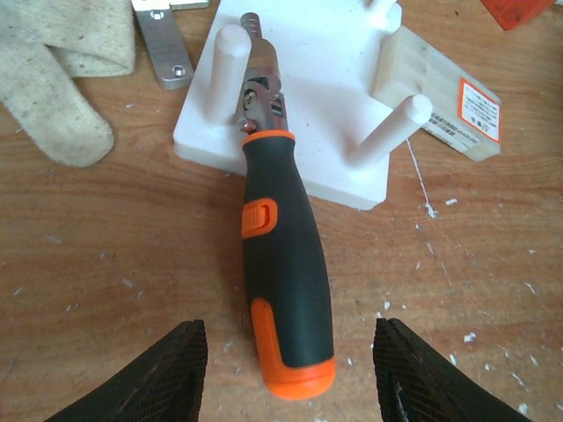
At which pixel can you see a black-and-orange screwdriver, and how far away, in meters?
(281,264), 0.142 meters

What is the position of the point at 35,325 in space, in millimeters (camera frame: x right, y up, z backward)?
(-108, -47, -145)

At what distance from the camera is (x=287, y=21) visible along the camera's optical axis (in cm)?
21.2

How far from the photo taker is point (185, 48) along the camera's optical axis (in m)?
0.195

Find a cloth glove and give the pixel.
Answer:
(62, 79)

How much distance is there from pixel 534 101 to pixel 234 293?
289mm

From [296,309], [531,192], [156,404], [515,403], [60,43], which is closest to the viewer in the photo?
[156,404]

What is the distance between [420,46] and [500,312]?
174 mm

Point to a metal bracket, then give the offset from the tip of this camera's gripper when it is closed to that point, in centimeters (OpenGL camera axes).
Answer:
[163,44], offset (-7.1, 13.0, -9.7)

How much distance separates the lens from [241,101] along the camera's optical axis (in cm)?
17.2

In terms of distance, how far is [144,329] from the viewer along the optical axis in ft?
0.511

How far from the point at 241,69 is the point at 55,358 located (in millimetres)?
144

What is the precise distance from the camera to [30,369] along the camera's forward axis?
14.0 centimetres

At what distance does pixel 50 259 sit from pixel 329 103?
0.543ft

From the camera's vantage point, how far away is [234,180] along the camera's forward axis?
0.189 meters

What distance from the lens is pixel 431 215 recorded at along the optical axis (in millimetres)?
218

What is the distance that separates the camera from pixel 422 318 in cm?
19.5

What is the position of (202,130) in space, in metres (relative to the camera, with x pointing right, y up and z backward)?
(-0.043, 0.043, -0.176)

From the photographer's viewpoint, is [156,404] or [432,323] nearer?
[156,404]

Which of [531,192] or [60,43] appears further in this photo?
[531,192]
